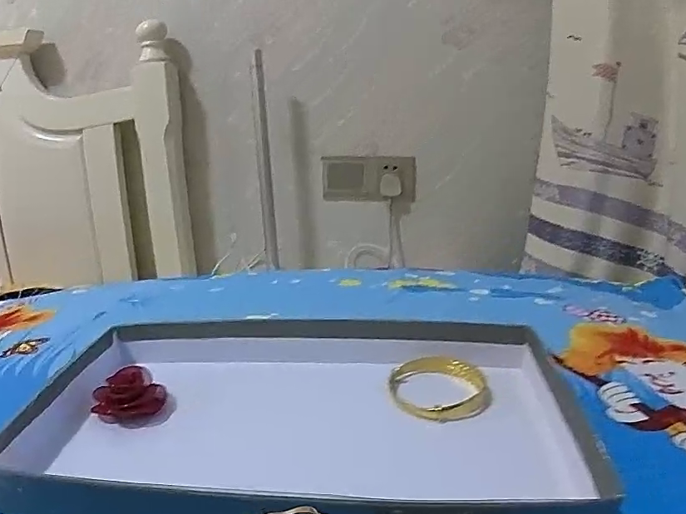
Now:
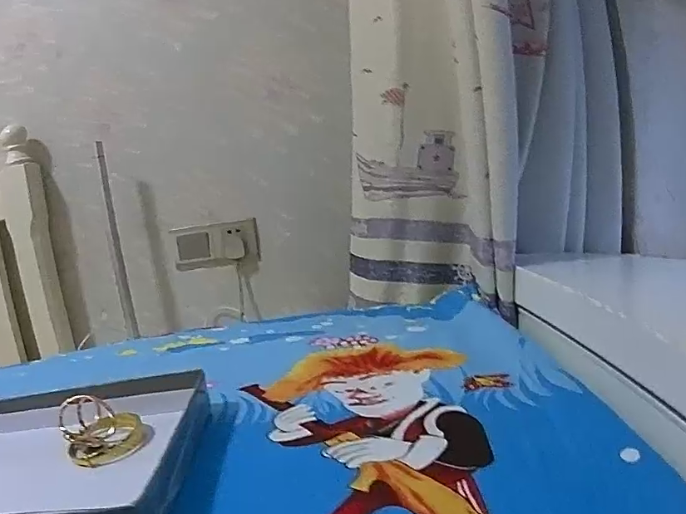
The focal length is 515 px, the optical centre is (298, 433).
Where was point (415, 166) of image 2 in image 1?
[619, 145]
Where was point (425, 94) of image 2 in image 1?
[635, 77]
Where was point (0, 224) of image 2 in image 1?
[126, 124]
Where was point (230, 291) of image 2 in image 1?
[379, 229]
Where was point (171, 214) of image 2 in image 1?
[327, 140]
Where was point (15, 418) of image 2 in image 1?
[259, 346]
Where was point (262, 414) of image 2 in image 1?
[581, 386]
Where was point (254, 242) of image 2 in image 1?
[410, 183]
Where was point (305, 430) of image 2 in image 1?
[640, 413]
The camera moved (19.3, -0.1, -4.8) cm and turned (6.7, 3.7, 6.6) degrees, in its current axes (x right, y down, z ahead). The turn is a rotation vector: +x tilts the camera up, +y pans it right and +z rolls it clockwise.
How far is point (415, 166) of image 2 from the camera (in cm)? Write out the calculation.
In image 1: (619, 145)
Lens distortion: too large to triangulate
Estimated depth ≈ 62.4 cm
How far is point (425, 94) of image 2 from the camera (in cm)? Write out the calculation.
In image 1: (635, 77)
Lens distortion: too large to triangulate
Estimated depth ≈ 57.7 cm
